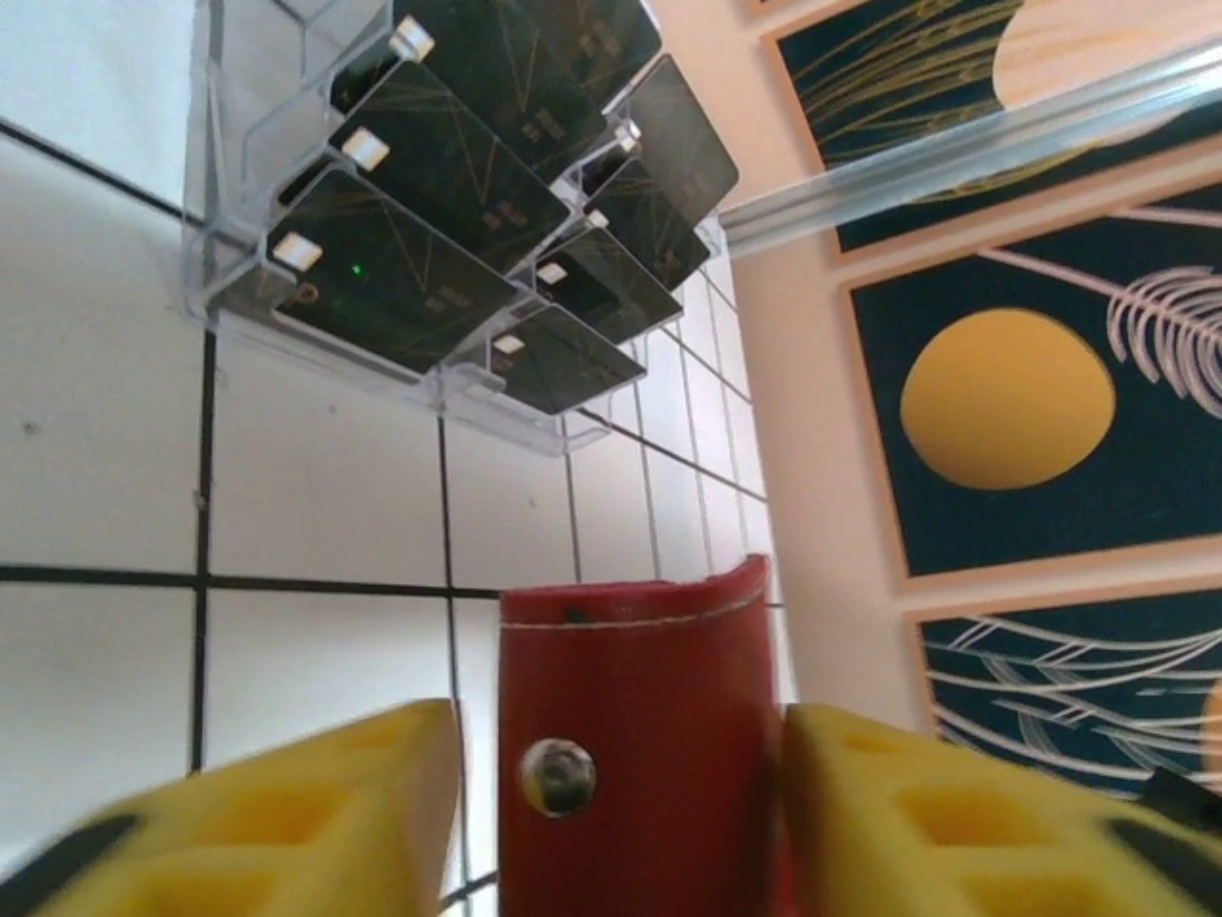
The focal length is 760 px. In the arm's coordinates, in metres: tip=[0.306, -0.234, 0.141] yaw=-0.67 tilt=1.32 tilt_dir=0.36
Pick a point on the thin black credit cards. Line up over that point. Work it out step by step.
Thin black credit cards: at (459, 172)
Where the gripper would land: (3, 790)
Offset right in the picture ≈ 0.027 m
Offset up in the picture ≈ 0.171 m
Picture right, in the arm's axes = (cos(yaw), sin(yaw)) = (cos(-0.67), sin(-0.67)) = (0.784, -0.621)
Picture up, in the arm's axes = (-sin(yaw), cos(yaw)) = (0.621, 0.784)
Move = offset right × picture right + offset up × picture up = 0.027 × (0.784, -0.621) + 0.171 × (0.621, 0.784) = (0.127, 0.117) m
Goal = tip + move = (0.306, -0.234) + (0.127, 0.117) = (0.433, -0.117) m
Length of the move = √(0.127² + 0.117²) = 0.173 m
Lined up already (within 0.02 m)? 0.173 ≥ 0.02, so no
